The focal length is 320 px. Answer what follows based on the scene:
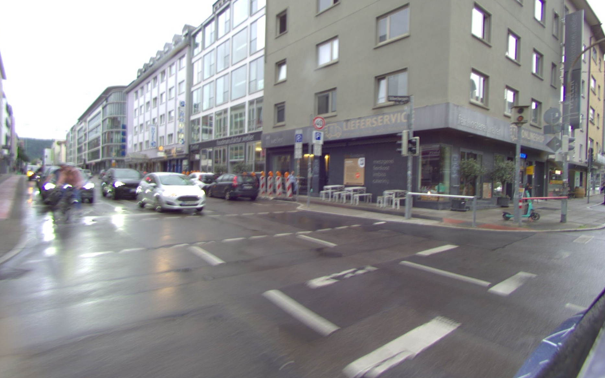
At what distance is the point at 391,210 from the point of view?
14.1m

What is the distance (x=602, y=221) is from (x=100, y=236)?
53.8 ft

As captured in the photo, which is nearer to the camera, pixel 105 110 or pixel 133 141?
pixel 133 141

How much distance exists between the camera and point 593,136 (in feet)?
103

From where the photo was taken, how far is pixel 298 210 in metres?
13.8

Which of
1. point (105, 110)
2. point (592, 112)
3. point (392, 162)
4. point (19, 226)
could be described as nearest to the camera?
point (19, 226)

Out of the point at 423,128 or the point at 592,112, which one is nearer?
the point at 423,128

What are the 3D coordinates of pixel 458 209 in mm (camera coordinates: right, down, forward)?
(6726, 860, 14014)

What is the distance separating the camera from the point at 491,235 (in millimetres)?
8949

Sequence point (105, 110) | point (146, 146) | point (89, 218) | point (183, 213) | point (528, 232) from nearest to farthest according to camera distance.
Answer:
point (528, 232)
point (89, 218)
point (183, 213)
point (146, 146)
point (105, 110)

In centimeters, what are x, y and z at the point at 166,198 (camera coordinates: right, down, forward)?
(-482, 31, 1133)

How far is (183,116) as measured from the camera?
1421 inches

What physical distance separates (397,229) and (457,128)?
21.8ft

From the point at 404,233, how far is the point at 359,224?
1.62 metres

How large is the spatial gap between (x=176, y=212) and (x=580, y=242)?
12.5m

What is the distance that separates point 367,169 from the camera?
17.4 m

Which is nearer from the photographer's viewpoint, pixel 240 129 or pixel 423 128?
pixel 423 128

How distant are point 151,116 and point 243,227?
4292 centimetres

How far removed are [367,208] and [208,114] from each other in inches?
899

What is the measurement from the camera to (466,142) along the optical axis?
1576cm

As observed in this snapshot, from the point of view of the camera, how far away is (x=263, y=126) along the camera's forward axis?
2379 cm

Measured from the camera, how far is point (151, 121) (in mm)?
45741

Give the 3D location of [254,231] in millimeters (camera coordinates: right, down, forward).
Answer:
(-1288, 1100, 8626)
